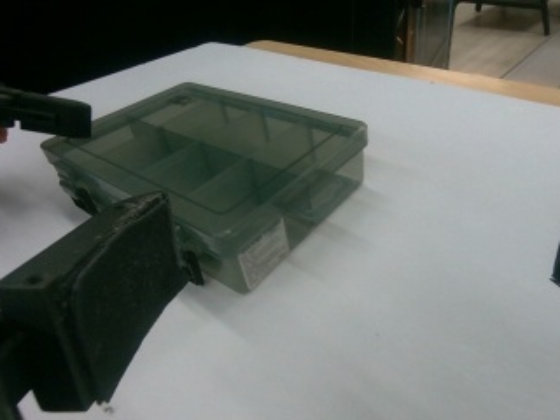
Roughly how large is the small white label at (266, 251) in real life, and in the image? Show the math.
True size ≈ 3.3 cm
Edge pixels: (244, 274), (285, 233)
Size in pixels = sqrt((285 - 244)^2 + (274 - 233)^2) = 58 px
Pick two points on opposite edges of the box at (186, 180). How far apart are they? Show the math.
True size ≈ 21.3 cm
Edge pixels: (42, 147), (330, 213)
Size in pixels = sqrt((330 - 42)^2 + (213 - 147)^2) = 295 px
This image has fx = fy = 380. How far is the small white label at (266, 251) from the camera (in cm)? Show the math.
Depth = focal length * true size / size in pixels = 380 * 3.3 / 58 = 21.6 cm
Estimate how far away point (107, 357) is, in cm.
6.5
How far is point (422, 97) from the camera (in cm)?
40.3
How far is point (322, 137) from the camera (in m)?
0.27
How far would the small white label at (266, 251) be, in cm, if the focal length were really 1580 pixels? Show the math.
Depth = focal length * true size / size in pixels = 1580 * 3.3 / 58 = 89.9 cm
